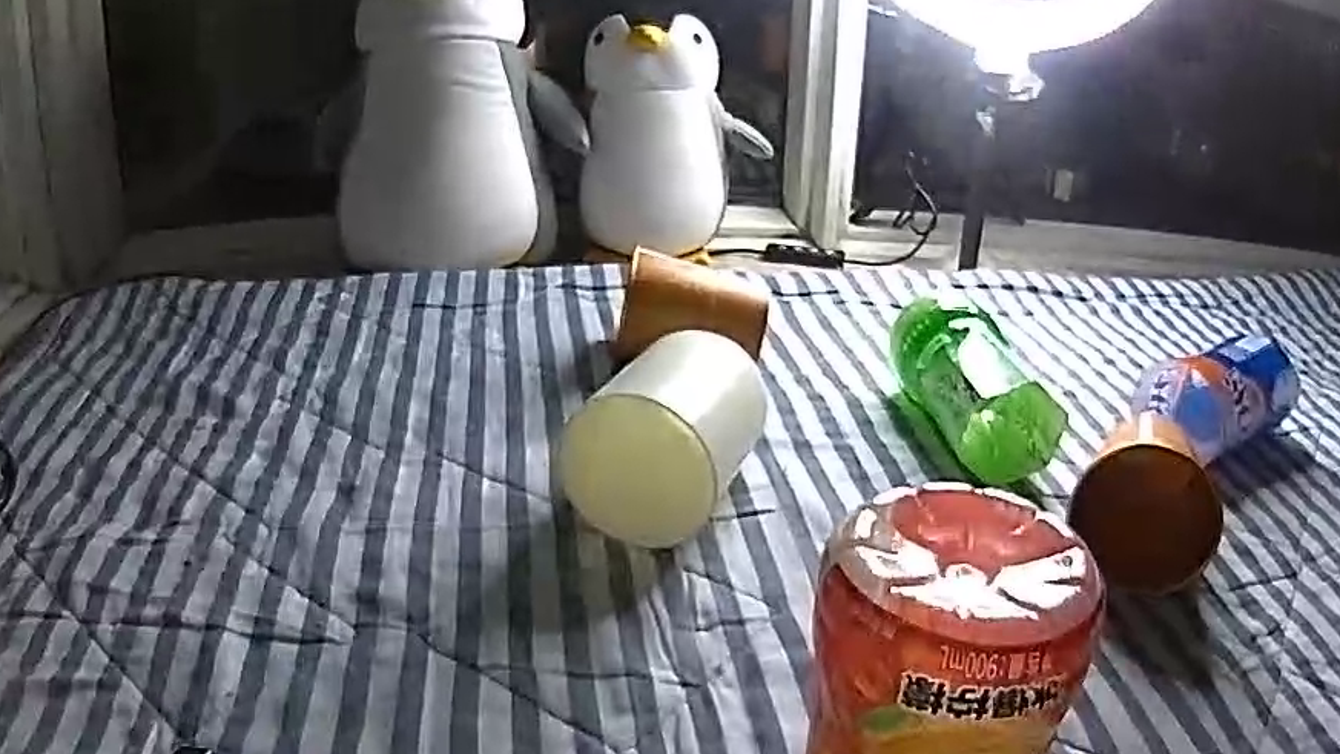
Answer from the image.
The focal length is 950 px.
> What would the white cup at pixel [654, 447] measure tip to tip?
around 112 mm
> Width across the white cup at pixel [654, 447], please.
around 67 mm
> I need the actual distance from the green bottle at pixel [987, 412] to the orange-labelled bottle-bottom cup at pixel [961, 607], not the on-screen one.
around 239 mm
